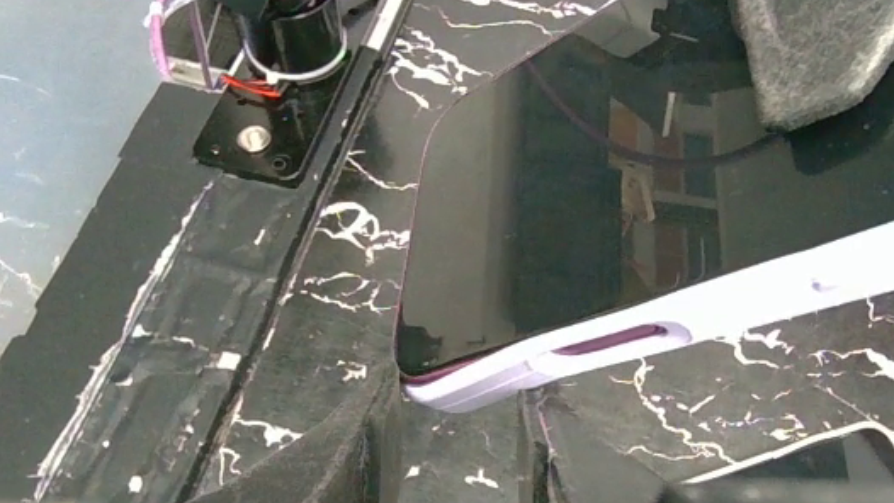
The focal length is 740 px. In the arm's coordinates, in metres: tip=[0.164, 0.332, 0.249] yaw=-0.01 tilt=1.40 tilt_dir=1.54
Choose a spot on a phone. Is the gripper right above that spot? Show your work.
Phone: pixel (636, 228)
Spot straight below the gripper: (462, 381)
Error right in the image ~ 0.023 m
Error up in the image ~ 0.002 m
Image right, in the arm's axes = (cos(yaw), sin(yaw)) = (cos(-0.01), sin(-0.01)) = (1.000, -0.010)
Image up, in the arm's axes = (-sin(yaw), cos(yaw)) = (0.010, 1.000)
Move = error right * image right + error up * image up = 0.023 * (1.000, -0.010) + 0.002 * (0.010, 1.000) = (0.023, 0.002) m
Target = tip + move = (0.164, 0.332) + (0.023, 0.002) = (0.187, 0.334) m
Length of the move = sqrt(0.023**2 + 0.002**2) = 0.023 m
Lined up (within 0.02 m)? 0.023 >= 0.02, so no
